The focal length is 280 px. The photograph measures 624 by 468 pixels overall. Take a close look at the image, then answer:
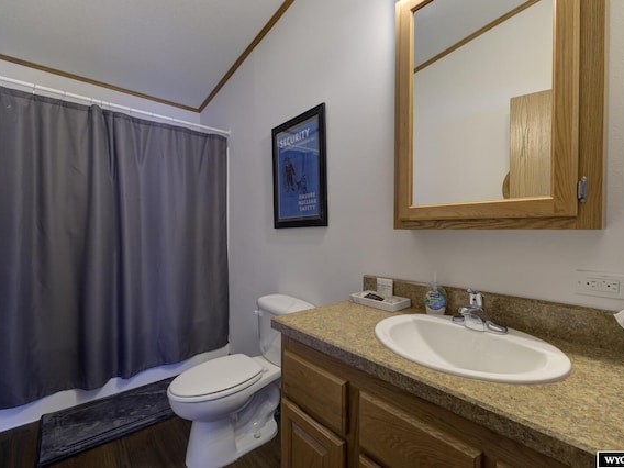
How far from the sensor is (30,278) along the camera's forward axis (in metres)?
1.76

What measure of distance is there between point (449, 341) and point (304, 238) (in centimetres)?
99

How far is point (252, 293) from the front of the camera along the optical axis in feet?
7.28

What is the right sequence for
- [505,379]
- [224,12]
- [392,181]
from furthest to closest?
[224,12], [392,181], [505,379]

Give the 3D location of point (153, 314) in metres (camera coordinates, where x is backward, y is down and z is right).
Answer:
(-2.15, 0.60, -1.18)

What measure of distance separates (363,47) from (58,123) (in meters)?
1.91

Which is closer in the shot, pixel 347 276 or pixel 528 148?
pixel 528 148

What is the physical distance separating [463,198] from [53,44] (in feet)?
8.87

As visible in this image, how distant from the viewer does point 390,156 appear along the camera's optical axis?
125cm

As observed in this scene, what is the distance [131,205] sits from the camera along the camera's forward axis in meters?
2.07

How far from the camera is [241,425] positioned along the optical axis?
167cm

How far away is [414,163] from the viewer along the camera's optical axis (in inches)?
43.3

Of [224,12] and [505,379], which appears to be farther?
[224,12]

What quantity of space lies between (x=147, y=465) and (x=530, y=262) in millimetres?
1991

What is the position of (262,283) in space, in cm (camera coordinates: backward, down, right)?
(-211, 37, -36)

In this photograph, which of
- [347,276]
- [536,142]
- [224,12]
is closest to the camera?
[536,142]

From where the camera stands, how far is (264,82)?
80.0 inches

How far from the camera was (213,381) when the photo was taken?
4.67ft

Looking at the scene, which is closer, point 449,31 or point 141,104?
point 449,31

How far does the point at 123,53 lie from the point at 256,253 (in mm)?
1694

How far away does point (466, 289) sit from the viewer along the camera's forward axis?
1011 millimetres

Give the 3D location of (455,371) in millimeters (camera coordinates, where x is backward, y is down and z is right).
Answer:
(-628, 314, 328)

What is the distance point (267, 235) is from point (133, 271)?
991 millimetres
